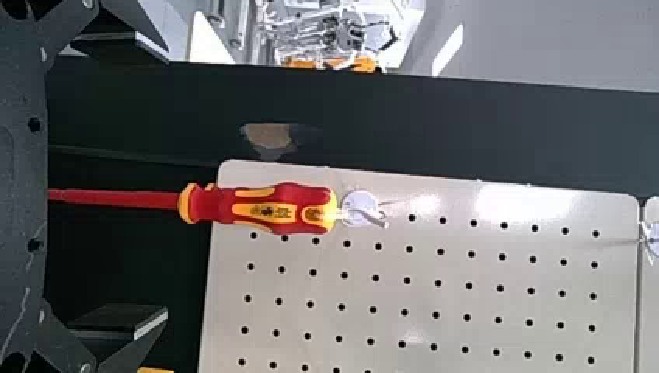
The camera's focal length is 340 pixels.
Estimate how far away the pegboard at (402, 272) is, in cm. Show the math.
True span ≈ 39.5 cm
Endpoints: (209, 266), (635, 281)
Span in the image = √((635 - 209)² + (281 - 266)²) = 426 px
Depth = focal length × true span / span in the image = 340 × 39.5 / 426 = 31.5 cm
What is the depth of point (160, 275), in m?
0.320
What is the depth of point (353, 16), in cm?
258.2
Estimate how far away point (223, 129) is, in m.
0.334
